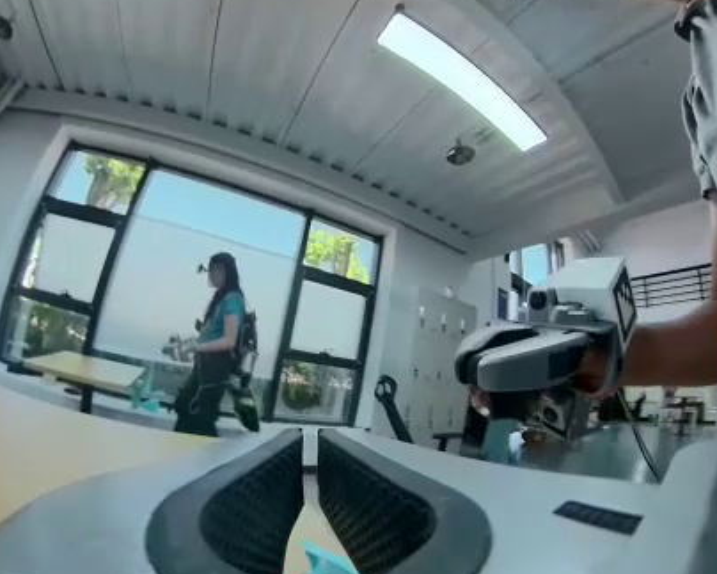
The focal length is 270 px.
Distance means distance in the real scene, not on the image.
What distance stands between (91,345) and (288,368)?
1.803 m

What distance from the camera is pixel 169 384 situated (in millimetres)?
1872

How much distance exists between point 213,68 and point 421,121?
1592 mm

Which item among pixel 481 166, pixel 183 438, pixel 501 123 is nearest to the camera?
pixel 183 438

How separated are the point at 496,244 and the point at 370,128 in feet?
6.940

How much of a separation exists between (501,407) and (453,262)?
350.5 centimetres

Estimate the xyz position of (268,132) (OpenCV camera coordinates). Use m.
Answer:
(-0.754, -1.393, 2.130)

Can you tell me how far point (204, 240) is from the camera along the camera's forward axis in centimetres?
224.7

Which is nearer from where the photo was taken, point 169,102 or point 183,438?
point 183,438

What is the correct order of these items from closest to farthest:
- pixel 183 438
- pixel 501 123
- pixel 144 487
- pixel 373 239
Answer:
pixel 144 487 < pixel 183 438 < pixel 501 123 < pixel 373 239

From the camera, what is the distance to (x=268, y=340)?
2414 millimetres

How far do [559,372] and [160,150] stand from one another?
2.867m

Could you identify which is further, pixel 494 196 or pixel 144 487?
pixel 494 196

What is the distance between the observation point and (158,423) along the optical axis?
1.608 meters

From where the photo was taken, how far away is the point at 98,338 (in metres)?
1.595

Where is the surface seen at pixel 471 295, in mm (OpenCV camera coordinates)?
(1533, 112, 3608)

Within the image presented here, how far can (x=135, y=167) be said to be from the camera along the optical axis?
1949 mm

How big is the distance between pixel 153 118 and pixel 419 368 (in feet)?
10.697

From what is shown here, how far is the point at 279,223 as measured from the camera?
8.787 ft

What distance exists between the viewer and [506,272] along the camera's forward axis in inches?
166.89

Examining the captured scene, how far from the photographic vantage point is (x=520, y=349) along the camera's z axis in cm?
18.4

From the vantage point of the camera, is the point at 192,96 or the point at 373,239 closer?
the point at 192,96

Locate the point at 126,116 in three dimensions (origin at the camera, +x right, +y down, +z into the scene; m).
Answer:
(-1.942, -1.552, 1.606)
